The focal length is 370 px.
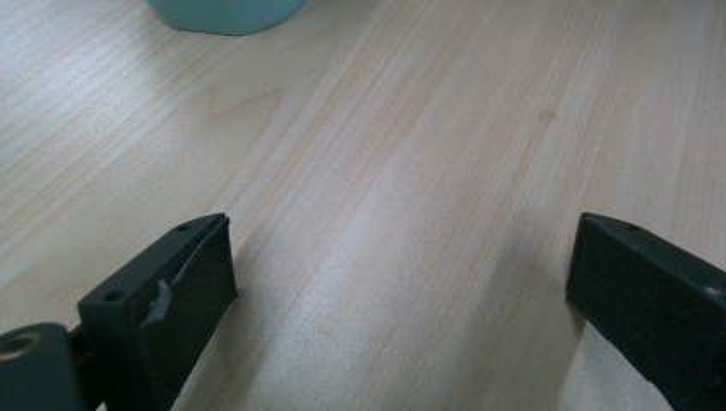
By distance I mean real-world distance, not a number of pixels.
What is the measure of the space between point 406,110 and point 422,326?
0.237 ft

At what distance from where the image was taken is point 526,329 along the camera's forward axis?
3.72 inches

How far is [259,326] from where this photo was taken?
9.5 cm

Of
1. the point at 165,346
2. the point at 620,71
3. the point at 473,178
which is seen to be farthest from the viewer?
the point at 620,71

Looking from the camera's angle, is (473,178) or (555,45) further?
(555,45)

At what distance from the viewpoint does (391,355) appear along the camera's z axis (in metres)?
0.09

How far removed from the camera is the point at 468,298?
0.10m

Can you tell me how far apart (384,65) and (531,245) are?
82mm

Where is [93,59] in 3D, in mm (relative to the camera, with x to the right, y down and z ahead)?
(-103, -56, 140)

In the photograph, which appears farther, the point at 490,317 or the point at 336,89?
the point at 336,89

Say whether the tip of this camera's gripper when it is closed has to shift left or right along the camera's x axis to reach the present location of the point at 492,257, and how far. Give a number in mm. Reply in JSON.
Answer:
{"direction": "right", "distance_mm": 26}

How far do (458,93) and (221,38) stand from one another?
94 mm

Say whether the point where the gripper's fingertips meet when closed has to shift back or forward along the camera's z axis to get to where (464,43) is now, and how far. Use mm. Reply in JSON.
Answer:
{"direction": "forward", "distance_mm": 32}

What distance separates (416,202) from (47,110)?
131 mm

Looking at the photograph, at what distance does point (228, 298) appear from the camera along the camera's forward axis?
0.306 feet

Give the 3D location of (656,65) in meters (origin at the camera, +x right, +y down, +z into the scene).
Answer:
(0.111, -0.053, 0.139)

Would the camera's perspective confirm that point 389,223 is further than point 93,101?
No

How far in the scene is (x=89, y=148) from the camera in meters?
0.12

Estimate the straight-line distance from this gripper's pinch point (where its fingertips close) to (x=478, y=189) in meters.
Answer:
0.03

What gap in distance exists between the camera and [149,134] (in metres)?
0.12

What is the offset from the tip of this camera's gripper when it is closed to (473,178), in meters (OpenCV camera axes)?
(0.025, -0.016, 0.002)

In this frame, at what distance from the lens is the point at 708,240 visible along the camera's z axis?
10.5 centimetres

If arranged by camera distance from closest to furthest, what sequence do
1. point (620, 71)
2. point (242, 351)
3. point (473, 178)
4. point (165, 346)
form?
1. point (165, 346)
2. point (242, 351)
3. point (473, 178)
4. point (620, 71)

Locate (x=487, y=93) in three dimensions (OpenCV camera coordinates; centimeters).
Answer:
(4.4, -4.0, 13.3)

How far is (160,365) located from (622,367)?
0.10 metres

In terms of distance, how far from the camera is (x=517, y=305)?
97 millimetres

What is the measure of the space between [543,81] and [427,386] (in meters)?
0.11
